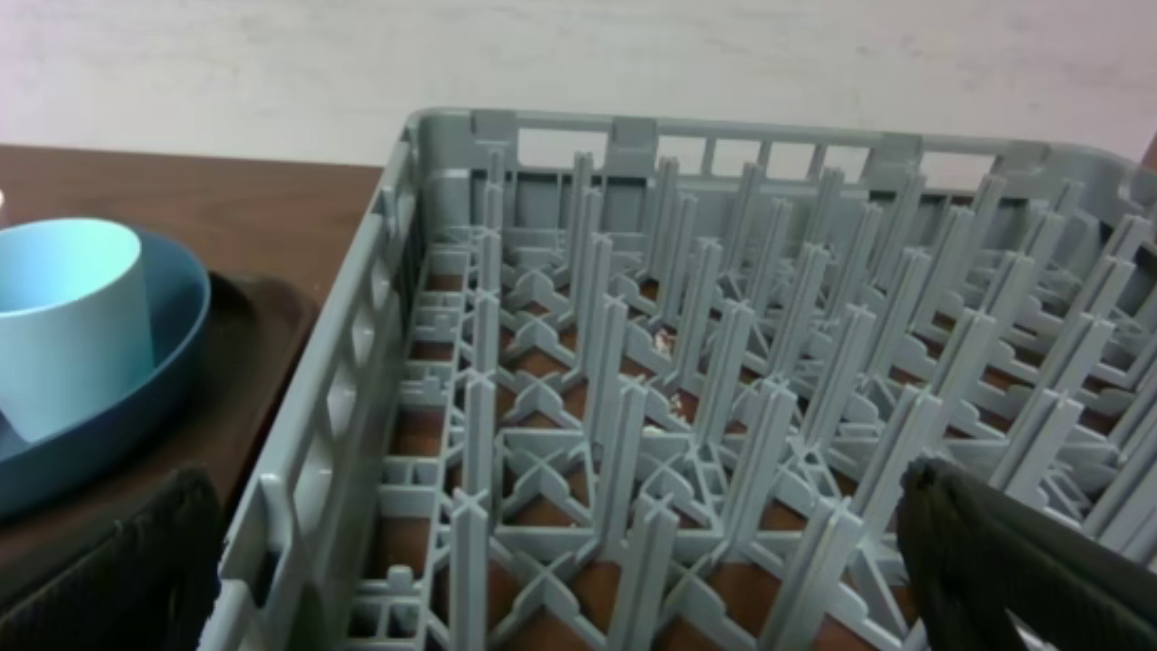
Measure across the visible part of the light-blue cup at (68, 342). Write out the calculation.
Real size ≈ 9.1 cm
Edges: (11, 229), (102, 410)
Size in the image = √((102 − 11)² + (410 − 229)²) = 203 px
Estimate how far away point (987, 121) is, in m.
0.585
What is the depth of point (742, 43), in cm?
55.5
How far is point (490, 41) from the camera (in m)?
0.557
